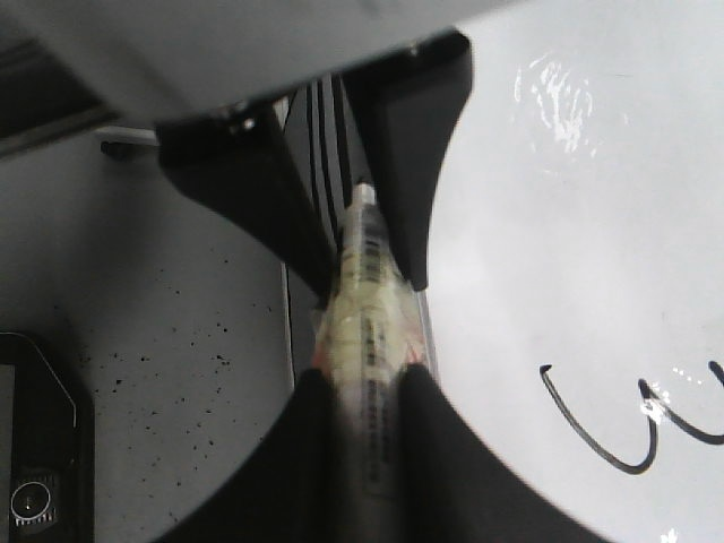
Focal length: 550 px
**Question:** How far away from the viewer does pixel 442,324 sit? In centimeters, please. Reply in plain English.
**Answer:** Approximately 30.9 centimetres.

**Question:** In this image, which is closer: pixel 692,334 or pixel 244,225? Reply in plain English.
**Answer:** Pixel 244,225 is in front.

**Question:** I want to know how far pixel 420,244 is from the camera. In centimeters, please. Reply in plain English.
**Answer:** I'd estimate 14.4 centimetres.

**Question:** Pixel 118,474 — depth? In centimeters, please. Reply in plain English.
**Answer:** It's 95.5 centimetres away.

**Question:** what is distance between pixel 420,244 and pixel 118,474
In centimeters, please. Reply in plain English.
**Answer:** Estimated: 99.4 centimetres.

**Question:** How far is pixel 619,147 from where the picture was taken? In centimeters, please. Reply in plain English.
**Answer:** Somewhere near 27.9 centimetres.

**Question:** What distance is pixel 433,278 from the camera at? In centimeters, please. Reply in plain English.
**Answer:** It's about 31.8 centimetres away.

